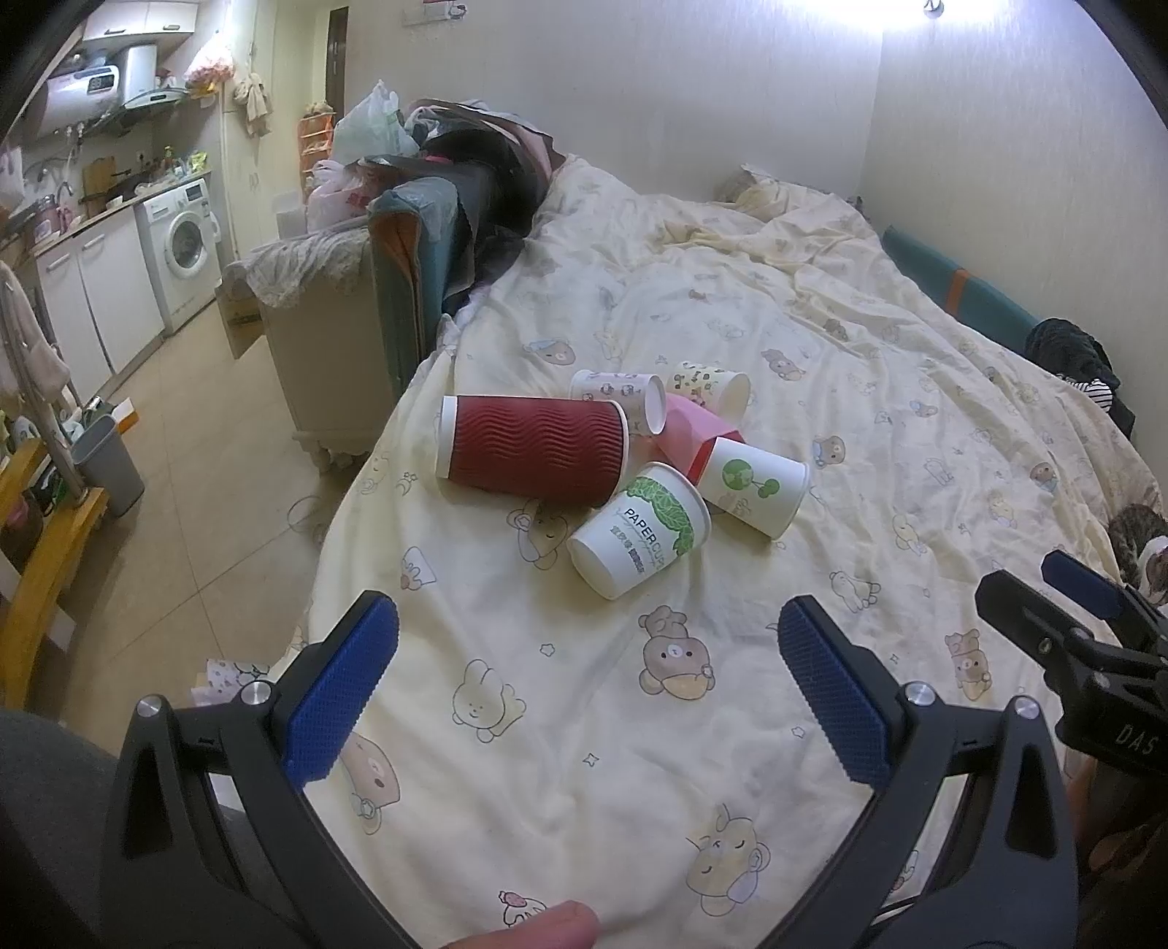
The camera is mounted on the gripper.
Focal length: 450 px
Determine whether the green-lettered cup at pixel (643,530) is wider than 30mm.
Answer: Yes.
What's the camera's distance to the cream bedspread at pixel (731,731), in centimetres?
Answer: 23.3cm.
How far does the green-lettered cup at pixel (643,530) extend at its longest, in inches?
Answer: 3.8in.
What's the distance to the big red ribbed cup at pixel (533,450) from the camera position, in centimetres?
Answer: 30.4cm.
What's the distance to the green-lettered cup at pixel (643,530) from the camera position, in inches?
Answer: 11.3in.
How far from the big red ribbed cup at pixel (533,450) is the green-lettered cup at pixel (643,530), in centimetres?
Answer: 9.1cm.
